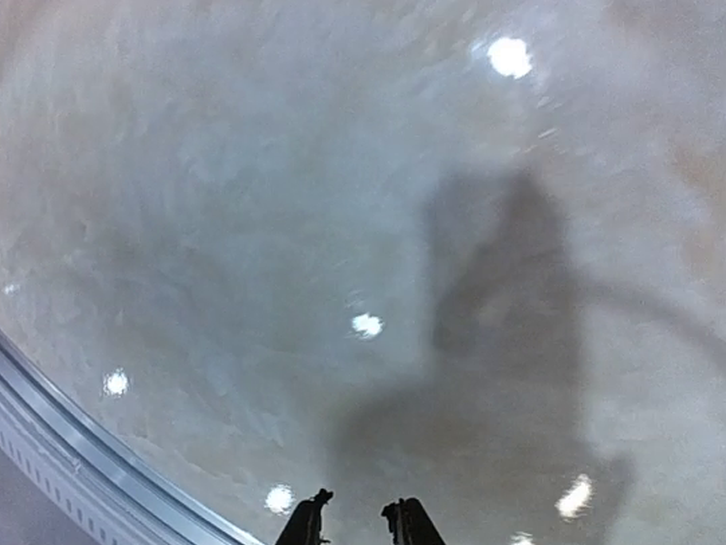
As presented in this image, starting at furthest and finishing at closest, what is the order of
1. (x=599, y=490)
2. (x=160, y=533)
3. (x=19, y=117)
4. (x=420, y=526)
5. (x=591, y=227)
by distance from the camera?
(x=160, y=533) > (x=19, y=117) > (x=599, y=490) > (x=591, y=227) > (x=420, y=526)

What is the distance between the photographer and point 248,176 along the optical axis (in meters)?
0.136

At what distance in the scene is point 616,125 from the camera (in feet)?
0.324

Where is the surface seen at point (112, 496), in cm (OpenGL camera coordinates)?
(-14.3, -12.7, -21.2)

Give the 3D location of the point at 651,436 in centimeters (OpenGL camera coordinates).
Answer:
(9.0, -5.0, -11.7)

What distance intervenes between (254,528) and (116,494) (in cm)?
9.5

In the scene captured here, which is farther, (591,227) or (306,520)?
(591,227)

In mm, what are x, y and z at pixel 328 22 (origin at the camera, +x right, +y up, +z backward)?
(-9, 70, -116)

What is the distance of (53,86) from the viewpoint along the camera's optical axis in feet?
0.502

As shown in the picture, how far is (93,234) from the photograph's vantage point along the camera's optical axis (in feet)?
0.537

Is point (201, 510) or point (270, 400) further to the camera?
point (201, 510)

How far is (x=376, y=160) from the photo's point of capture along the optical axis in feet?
0.405

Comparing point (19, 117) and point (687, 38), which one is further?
point (19, 117)

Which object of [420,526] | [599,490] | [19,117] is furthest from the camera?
[19,117]

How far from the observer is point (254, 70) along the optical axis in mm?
126

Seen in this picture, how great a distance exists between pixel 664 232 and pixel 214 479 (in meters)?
0.192

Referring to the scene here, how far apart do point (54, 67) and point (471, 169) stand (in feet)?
0.569

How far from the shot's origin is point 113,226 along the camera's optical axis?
15.9cm

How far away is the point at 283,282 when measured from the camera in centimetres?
14.2

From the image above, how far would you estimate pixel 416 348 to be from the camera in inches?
5.29

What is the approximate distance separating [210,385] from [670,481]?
170mm

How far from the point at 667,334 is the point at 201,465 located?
0.600 feet

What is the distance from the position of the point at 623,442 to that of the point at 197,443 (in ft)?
0.533
